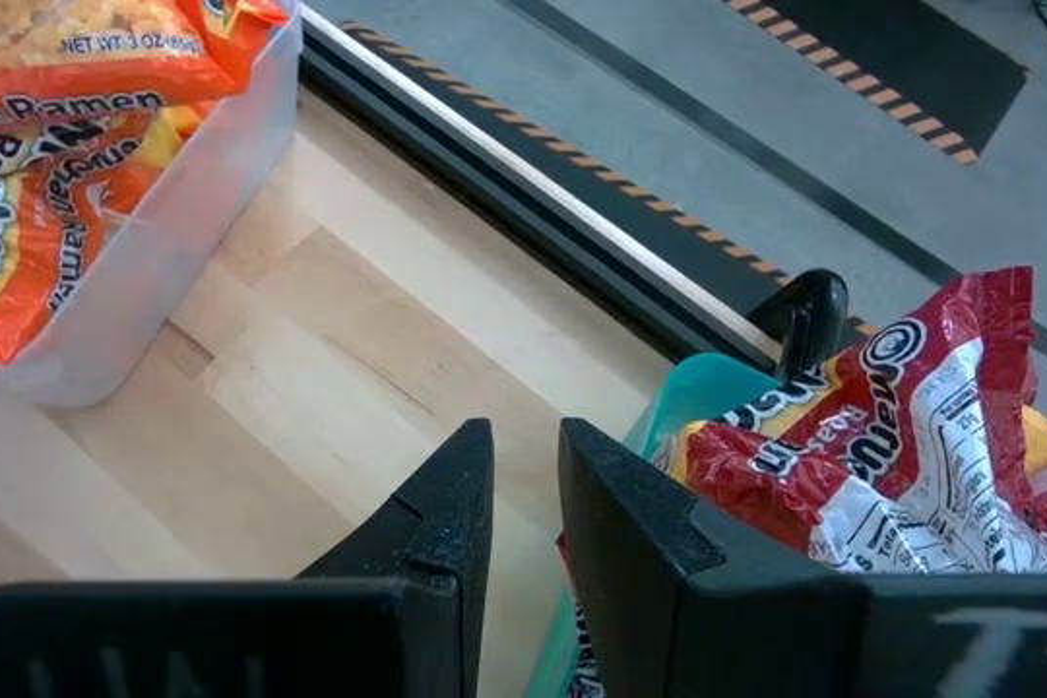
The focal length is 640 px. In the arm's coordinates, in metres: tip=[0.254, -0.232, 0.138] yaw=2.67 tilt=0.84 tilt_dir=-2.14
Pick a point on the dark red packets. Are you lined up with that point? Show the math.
Dark red packets: pixel (881, 466)
Where the gripper would land if lowered vertically: (470, 570)
Gap right in the picture ≈ 0.073 m
Gap up in the picture ≈ 0.004 m
Picture right, in the arm's axes = (cos(yaw), sin(yaw)) = (cos(2.67), sin(2.67)) = (-0.891, 0.454)
Picture up, in the arm's axes = (-sin(yaw), cos(yaw)) = (-0.454, -0.891)
Move = gap right × picture right + gap up × picture up = 0.073 × (-0.891, 0.454) + 0.004 × (-0.454, -0.891) = (-0.067, 0.030) m
New position = tip + move = (0.254, -0.232) + (-0.067, 0.030) = (0.187, -0.202) m
Distance to move = √((-0.067)² + 0.030²) = 0.073 m
Lined up (within 0.02 m)? 0.073 ≥ 0.02, so no
